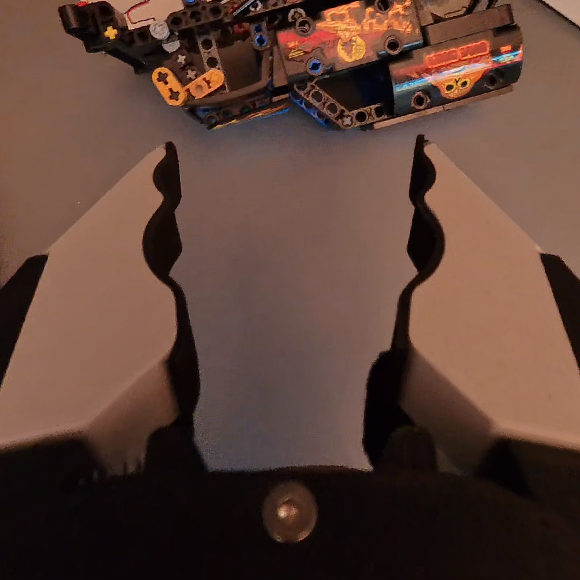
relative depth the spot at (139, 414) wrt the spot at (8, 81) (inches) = -7.1
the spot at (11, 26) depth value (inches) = 10.2
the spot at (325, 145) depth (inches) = 9.1
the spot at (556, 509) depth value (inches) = 2.3
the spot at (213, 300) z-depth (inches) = 8.8
